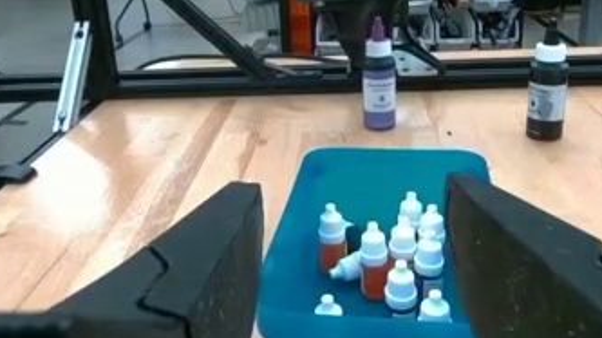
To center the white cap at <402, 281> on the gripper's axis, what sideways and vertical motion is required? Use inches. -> Right 1.9in, down 6.8in.
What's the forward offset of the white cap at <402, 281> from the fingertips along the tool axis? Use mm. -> 193mm.
